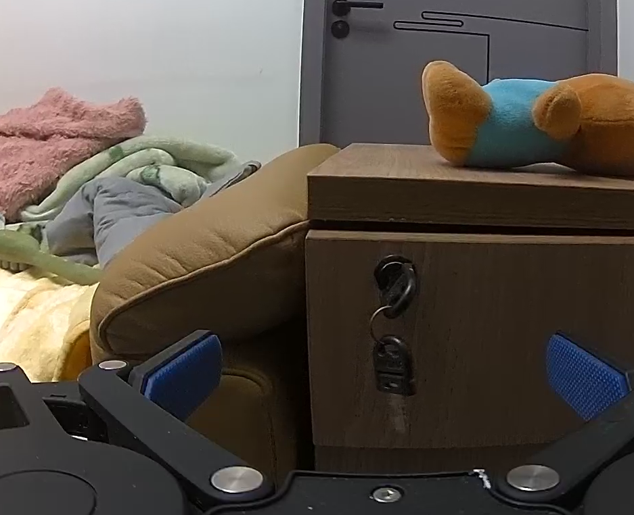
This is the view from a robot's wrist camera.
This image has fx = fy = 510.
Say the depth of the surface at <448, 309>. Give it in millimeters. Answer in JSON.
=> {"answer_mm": 271}
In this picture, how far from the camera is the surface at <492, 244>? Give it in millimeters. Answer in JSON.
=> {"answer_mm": 256}
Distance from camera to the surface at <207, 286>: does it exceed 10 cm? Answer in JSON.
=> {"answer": true}
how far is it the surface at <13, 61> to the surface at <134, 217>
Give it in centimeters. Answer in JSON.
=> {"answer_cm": 112.3}
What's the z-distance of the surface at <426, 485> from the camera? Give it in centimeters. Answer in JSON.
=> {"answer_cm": 6.5}
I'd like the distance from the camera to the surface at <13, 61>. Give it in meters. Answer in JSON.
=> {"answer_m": 1.301}
